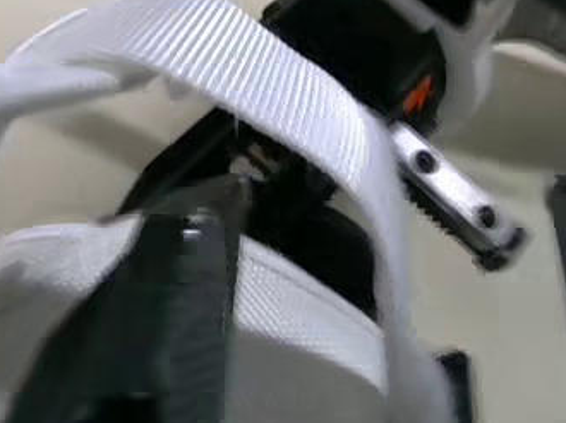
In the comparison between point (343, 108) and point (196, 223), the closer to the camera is point (196, 223).
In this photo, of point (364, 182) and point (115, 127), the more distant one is point (115, 127).
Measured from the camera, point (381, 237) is 101 millimetres away.
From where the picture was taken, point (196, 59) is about 98 millimetres away.
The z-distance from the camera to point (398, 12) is 151 millimetres.
